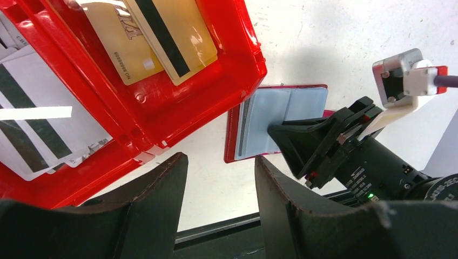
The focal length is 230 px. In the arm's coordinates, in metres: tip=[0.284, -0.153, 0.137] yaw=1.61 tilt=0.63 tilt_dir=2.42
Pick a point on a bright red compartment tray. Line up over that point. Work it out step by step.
Bright red compartment tray: pixel (150, 113)
Spot straight below the gripper: (172, 103)
Error right in the picture ~ -0.023 m
Error up in the picture ~ -0.007 m
Picture right, in the arm's axes = (cos(yaw), sin(yaw)) = (cos(1.61), sin(1.61)) = (-0.039, 0.999)
Picture up, in the arm's axes = (-sin(yaw), cos(yaw)) = (-0.999, -0.039)
Move = error right * picture right + error up * picture up = -0.023 * (-0.039, 0.999) + (-0.007) * (-0.999, -0.039) = (0.008, -0.023) m
New position = tip + move = (0.284, -0.153) + (0.008, -0.023) = (0.292, -0.176) m
Distance to move = sqrt(0.008**2 + (-0.023)**2) = 0.024 m
Lined up before moving (within 0.02 m)? 0.024 >= 0.02, so no
